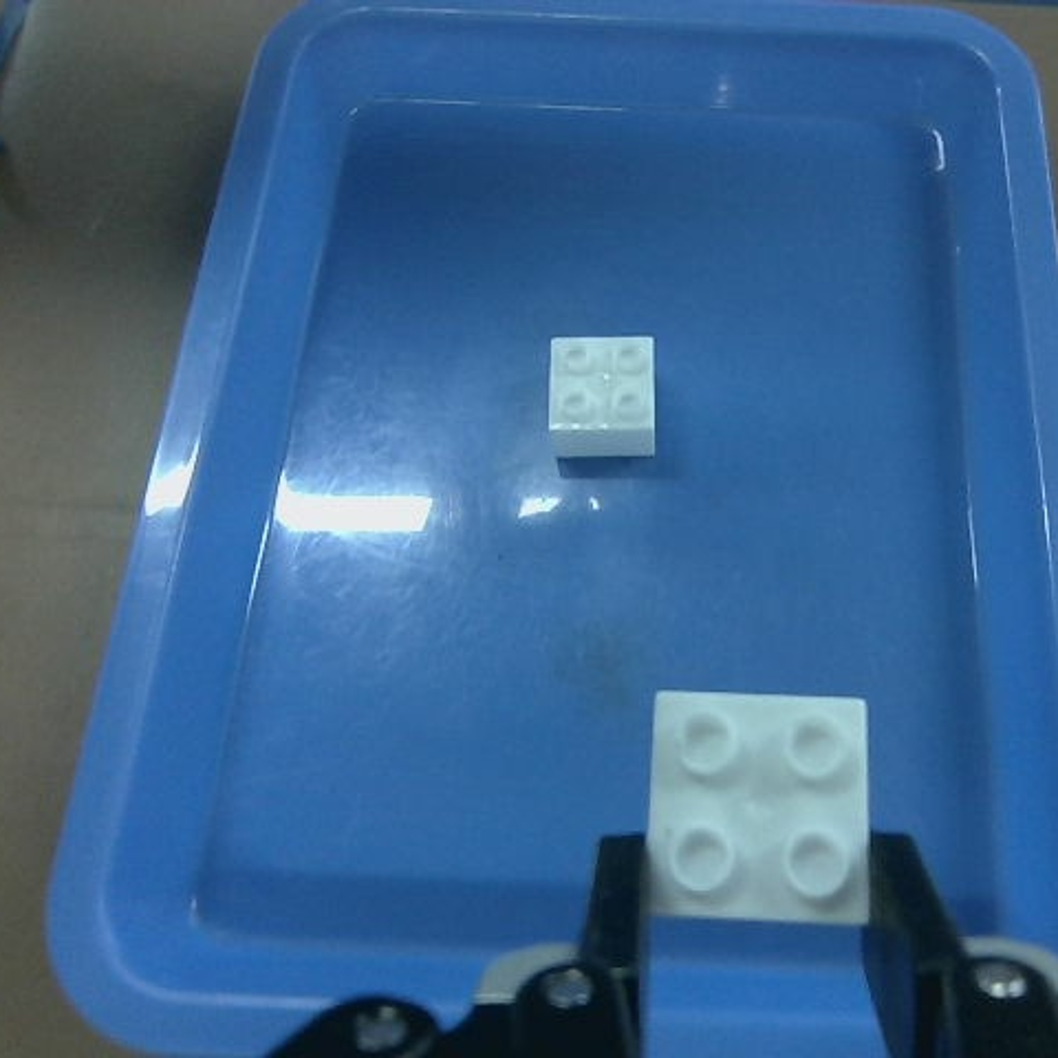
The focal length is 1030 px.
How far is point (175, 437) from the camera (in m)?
0.292
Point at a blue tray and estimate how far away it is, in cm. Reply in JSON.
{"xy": [402, 633], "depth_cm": 30.1}
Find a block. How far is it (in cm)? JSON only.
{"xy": [759, 803], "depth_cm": 14.7}
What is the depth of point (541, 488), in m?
0.319
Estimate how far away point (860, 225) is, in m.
0.358
